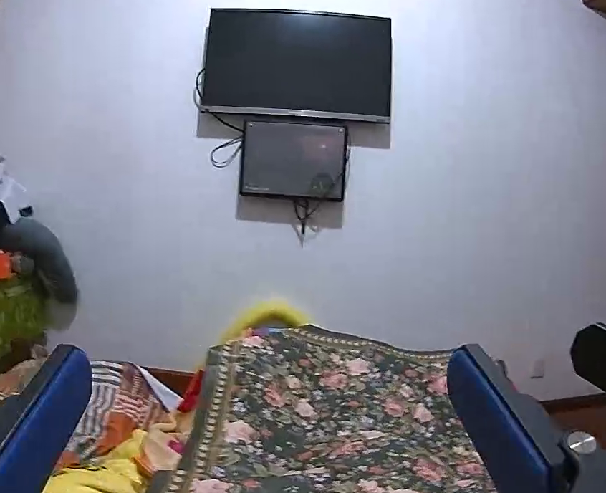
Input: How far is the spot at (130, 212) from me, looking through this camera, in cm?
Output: 166.4 cm or so.
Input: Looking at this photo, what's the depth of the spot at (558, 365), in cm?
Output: I'd estimate 180.6 cm.
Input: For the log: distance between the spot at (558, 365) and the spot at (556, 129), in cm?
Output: It's about 109.3 cm.
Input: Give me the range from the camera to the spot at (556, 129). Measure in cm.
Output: 168.3 cm.
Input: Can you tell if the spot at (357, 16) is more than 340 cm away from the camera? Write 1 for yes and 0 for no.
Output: 0
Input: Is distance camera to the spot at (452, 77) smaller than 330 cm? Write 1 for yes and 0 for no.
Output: 1
